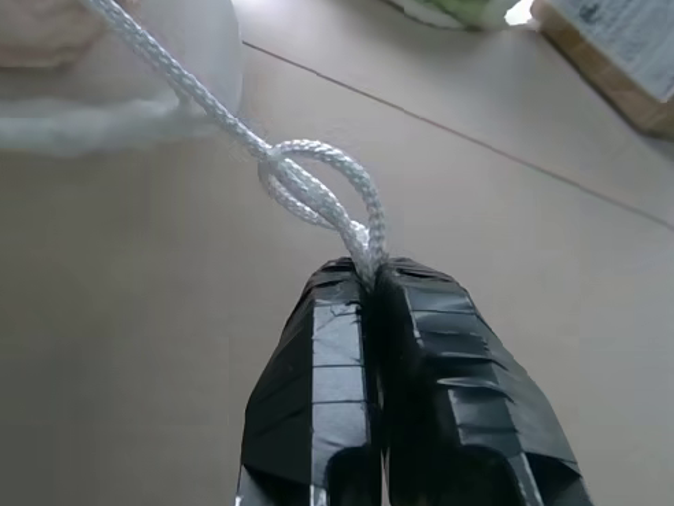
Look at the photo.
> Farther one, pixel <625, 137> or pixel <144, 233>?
Pixel <625, 137>.
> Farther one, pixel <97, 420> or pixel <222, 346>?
Pixel <222, 346>.
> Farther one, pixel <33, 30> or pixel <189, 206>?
Pixel <189, 206>.
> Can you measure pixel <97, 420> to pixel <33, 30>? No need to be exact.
0.09 meters.
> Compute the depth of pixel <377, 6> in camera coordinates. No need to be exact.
0.30 meters.
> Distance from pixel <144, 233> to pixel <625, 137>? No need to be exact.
0.27 meters.
